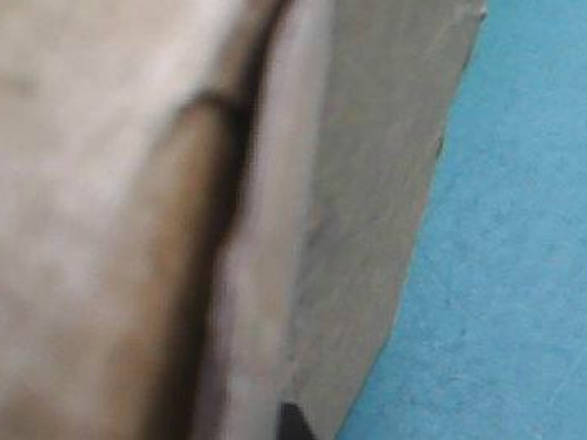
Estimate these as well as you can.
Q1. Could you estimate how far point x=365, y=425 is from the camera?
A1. 0.216 meters

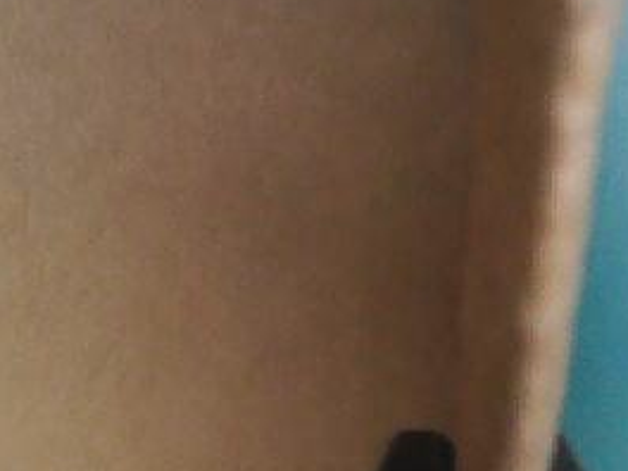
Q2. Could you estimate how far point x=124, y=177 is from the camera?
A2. 0.179 meters

